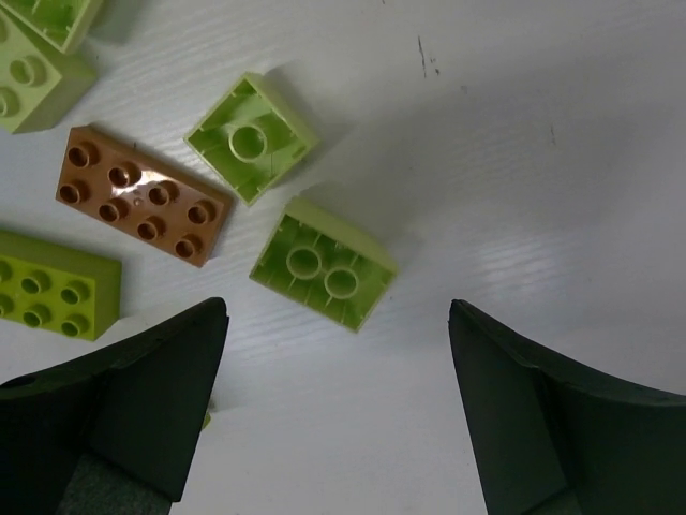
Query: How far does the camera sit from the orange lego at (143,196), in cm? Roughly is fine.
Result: It's about 16 cm away.
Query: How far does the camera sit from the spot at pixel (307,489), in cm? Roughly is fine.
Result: It's about 23 cm away.
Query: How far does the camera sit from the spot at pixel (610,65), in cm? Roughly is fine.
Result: It's about 14 cm away.
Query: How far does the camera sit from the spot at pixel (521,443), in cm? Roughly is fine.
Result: It's about 8 cm away.
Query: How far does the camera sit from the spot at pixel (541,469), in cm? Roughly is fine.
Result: It's about 8 cm away.
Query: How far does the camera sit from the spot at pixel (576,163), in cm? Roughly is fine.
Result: It's about 16 cm away.
